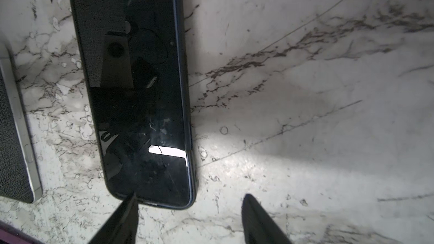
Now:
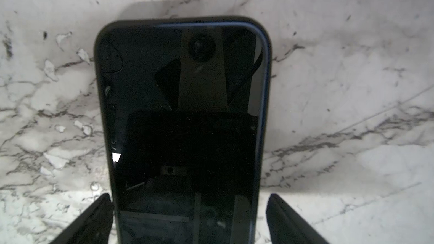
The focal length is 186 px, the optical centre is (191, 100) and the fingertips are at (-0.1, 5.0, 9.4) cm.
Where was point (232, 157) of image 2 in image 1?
[162, 71]
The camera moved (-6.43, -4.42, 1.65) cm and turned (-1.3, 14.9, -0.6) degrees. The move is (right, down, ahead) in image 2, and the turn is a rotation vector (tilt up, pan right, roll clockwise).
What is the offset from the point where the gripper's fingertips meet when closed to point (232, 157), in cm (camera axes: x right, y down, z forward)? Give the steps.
Same point in image 1: (162, 71)
Lens distortion: small
With the camera's turn undone = (162, 71) rotated by (1.3, -14.9, 0.6) degrees = (109, 64)
Parallax in x = 109 − 232 = -123 px
Pixels from centre = 109 − 191 = -82 px
Depth = (focal length × move right − pixels from centre × move ahead) ÷ parallax = (186 × (-6.43) − (-82) × 1.65) ÷ (-123) = (-1195.98 − (-135.3)) ÷ (-123) = -1060.68 ÷ (-123) = 8.6 cm
Right of the camera = (x − centre x) × depth ÷ focal length = (232 − 191) × 8.6 ÷ 186 = 1.9 cm
Down from the camera = (y − centre y) × depth ÷ focal length = (157 − 100) × 8.6 ÷ 186 = 2.6 cm
From the fingertips = (right, down, depth) − fingertips = (1.9, 2.6, 8.6) − (-0.1, 5.0, 9.4) = (2.0, -2.4, -0.8) cm
Would the fingertips close on that exact spot? no
